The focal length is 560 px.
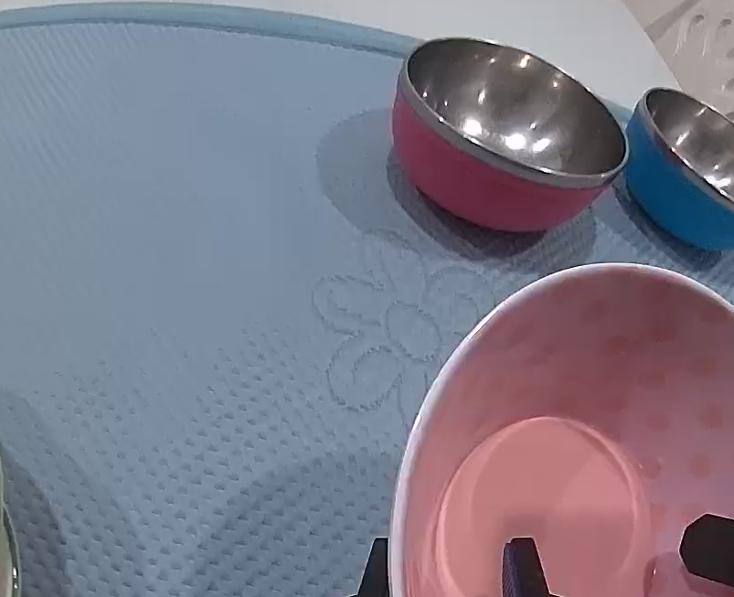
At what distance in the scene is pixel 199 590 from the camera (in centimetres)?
14.6

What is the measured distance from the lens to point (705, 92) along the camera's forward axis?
0.584 m

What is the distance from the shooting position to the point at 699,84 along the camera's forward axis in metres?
0.596

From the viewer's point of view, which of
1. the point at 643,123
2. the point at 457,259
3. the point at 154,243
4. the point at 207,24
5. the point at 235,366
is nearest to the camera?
the point at 235,366

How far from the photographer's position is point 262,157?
0.264m

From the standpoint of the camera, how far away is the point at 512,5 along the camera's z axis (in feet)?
1.633

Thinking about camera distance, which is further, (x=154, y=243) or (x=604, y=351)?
(x=154, y=243)

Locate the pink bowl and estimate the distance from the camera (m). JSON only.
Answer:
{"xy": [644, 442], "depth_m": 0.150}

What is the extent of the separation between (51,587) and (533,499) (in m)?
0.152

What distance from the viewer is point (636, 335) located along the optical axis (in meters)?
0.135

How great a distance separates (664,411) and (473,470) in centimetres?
6.1

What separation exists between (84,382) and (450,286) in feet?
0.501

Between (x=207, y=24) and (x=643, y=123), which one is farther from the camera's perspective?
(x=207, y=24)

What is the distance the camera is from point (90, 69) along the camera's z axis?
0.289m

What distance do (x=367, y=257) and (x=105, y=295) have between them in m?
0.110

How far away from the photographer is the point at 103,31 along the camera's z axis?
316 mm

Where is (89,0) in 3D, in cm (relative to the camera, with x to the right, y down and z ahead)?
(-22.6, -24.7, 35.9)

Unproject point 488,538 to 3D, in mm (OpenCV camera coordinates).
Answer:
(32, 64, 137)

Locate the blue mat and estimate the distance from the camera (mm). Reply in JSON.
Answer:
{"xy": [140, 212], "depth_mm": 230}
